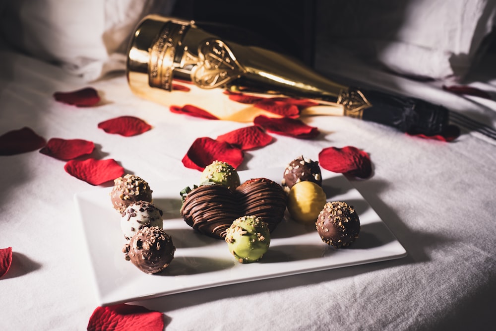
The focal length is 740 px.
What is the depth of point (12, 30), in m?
0.928
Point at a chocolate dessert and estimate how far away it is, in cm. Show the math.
Pixel: (233, 206)
Opposite edges: (181, 213), (285, 198)
Size in the image = sqrt((285 - 181)^2 + (213 - 198)^2) = 105 px
Real size ≈ 7.8 cm
Distance = focal length * real size / size in the image = 740 * 7.8 / 105 = 55.0 cm
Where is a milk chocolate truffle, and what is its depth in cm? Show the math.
Pixel: (150, 249)
Opposite edges: (123, 252), (175, 247)
Size in the image = sqrt((175 - 123)^2 + (252 - 247)^2) = 52 px
Real size ≈ 3.5 cm
Distance = focal length * real size / size in the image = 740 * 3.5 / 52 = 49.8 cm
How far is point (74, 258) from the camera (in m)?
0.543
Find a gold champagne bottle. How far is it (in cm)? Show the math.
Pixel: (258, 74)
Opposite edges: (131, 42), (446, 121)
Size in the image = sqrt((446 - 131)^2 + (121 - 42)^2) = 325 px
Real size ≈ 33.6 cm
Distance = focal length * real size / size in the image = 740 * 33.6 / 325 = 76.5 cm
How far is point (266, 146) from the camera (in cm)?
71.5
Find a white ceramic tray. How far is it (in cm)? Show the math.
Pixel: (216, 252)
Opposite edges: (89, 252), (392, 235)
Size in the image = sqrt((392 - 89)^2 + (252 - 235)^2) = 303 px
Real size ≈ 21.8 cm
Distance = focal length * real size / size in the image = 740 * 21.8 / 303 = 53.2 cm
